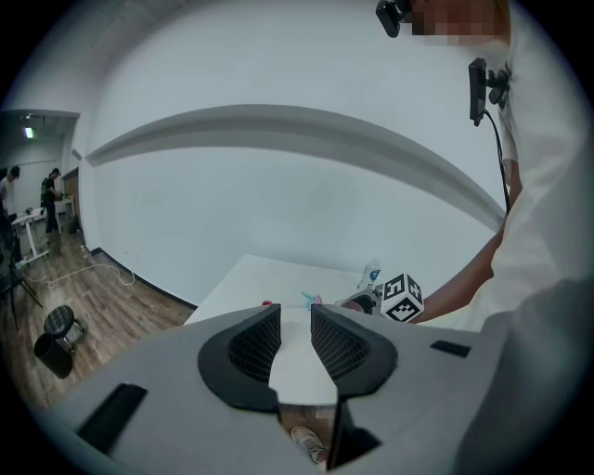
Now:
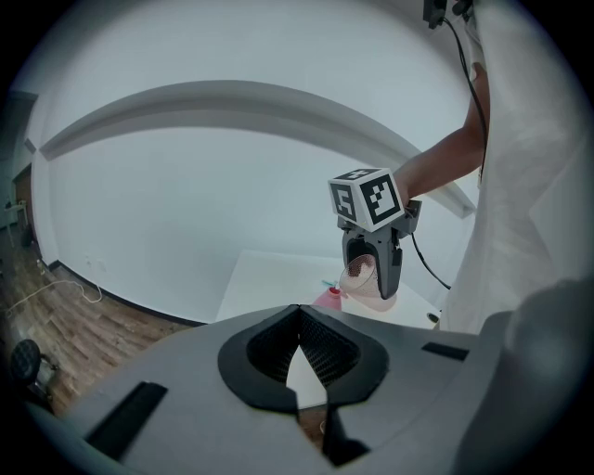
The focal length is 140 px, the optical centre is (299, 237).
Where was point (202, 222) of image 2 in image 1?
[215, 227]
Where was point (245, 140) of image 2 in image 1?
[247, 157]
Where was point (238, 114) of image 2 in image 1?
[241, 133]
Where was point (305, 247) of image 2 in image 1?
[304, 256]
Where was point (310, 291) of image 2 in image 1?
[285, 300]
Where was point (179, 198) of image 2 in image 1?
[198, 207]
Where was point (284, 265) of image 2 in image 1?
[275, 272]
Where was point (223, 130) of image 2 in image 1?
[229, 148]
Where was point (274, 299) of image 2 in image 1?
[248, 301]
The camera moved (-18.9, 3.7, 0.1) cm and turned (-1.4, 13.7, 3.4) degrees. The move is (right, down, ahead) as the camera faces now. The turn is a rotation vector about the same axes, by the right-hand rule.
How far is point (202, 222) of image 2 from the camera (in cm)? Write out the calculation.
Same point in image 1: (215, 227)
Lens distortion: too large to triangulate
Depth ≈ 64.0 cm
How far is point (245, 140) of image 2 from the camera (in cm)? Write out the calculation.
Same point in image 1: (247, 157)
Lens distortion: too large to triangulate
Depth ≈ 56.0 cm
